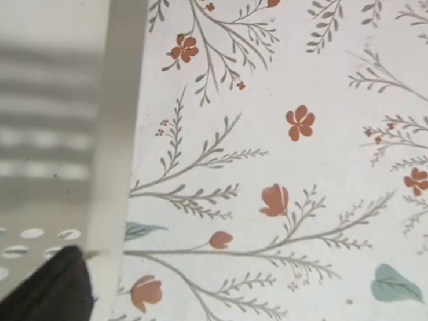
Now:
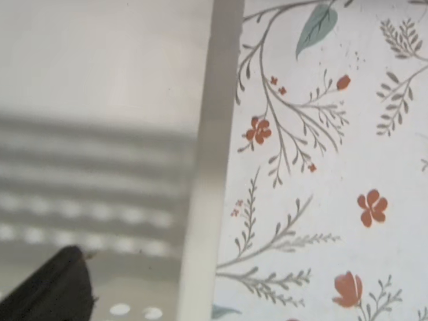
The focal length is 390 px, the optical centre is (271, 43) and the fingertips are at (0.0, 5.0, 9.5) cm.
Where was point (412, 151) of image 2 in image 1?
[340, 68]
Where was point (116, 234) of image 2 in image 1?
[27, 159]
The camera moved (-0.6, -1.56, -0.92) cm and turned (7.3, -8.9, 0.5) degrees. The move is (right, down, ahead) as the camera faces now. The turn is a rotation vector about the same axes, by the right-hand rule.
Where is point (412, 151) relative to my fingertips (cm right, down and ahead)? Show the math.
In image 1: (340, 68)
Lens distortion: small, but non-square pixels can throw off triangulation
Depth by eye ≈ 20.9 cm
Right of the camera ≈ 7.6 cm
Down from the camera ≈ 5.4 cm
From the fingertips = (right, down, depth) - fingertips = (7.6, 5.4, 20.9) - (0.0, 5.0, 9.5) = (7.6, 0.4, 11.4) cm
Between the fingers? no
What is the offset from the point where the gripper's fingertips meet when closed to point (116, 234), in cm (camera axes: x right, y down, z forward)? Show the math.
In image 1: (27, 159)
Lens distortion: small, but non-square pixels can throw off triangulation
Depth by eye ≈ 19.8 cm
Right of the camera ≈ -7.8 cm
Down from the camera ≈ 9.1 cm
From the fingertips = (right, down, depth) - fingertips = (-7.8, 9.1, 19.8) - (0.0, 5.0, 9.5) = (-7.8, 4.1, 10.3) cm
Between the fingers? no
